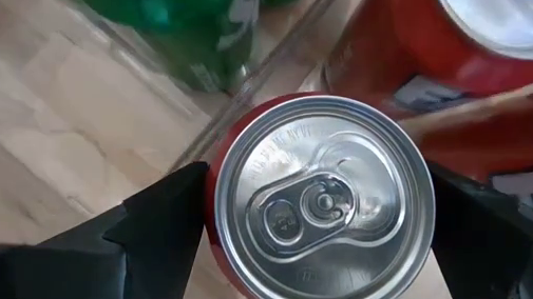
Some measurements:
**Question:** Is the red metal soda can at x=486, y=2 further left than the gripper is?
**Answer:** no

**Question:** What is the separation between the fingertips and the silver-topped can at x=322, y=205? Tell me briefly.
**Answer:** The Euclidean distance from the gripper fingertips to the silver-topped can at x=322, y=205 is 1.0 in.

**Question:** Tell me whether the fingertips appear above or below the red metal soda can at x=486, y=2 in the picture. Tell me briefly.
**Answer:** The fingertips appear below the red metal soda can at x=486, y=2 in the picture.

